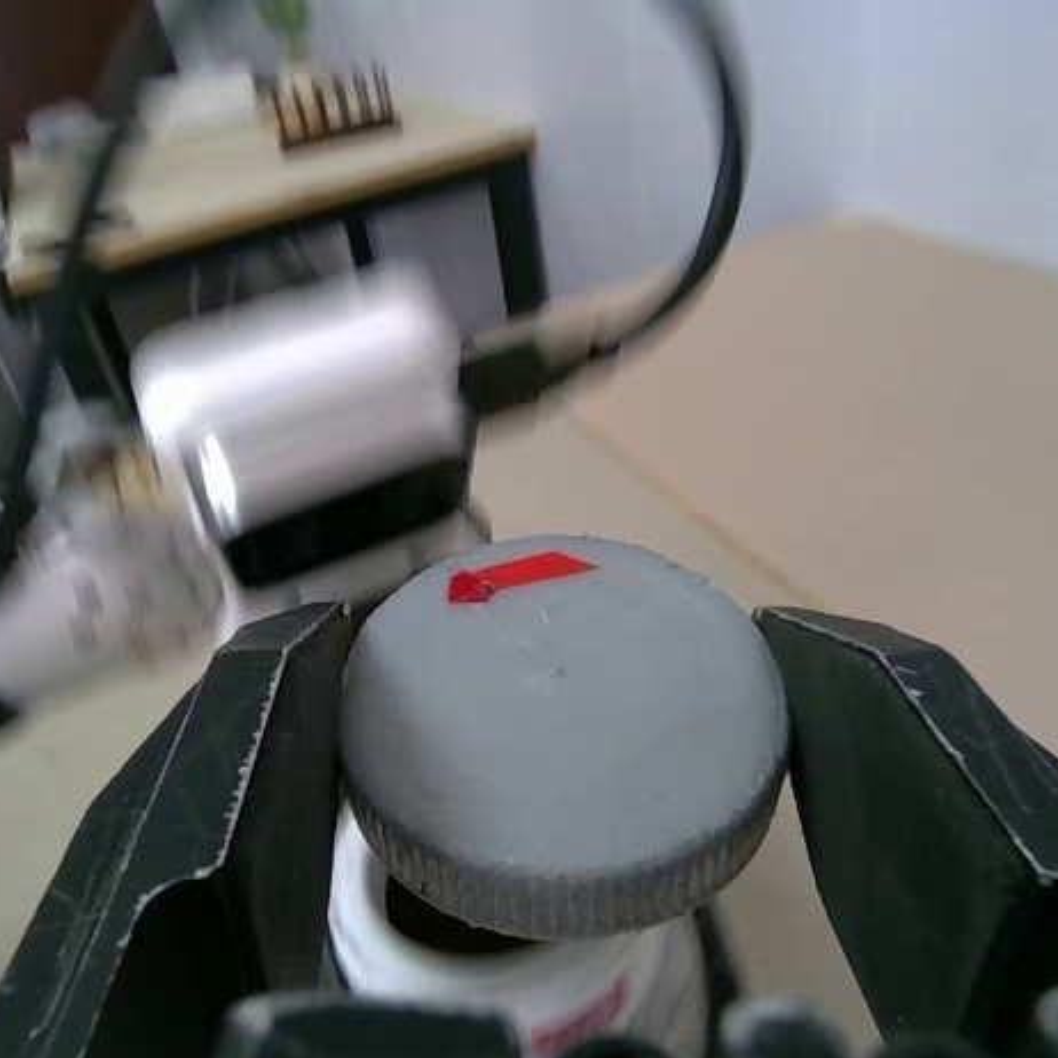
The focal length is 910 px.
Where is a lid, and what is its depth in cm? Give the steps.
Position in the image: (559, 727)
Edge pixels: (342, 738), (786, 738)
Size in pixels = 786 - 342 = 444 px
Real size ≈ 4.2 cm
Distance = focal length * real size / size in pixels = 910 * 4.2 / 444 = 8.6 cm
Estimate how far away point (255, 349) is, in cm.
13.4
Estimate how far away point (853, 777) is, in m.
0.079
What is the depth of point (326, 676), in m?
0.091
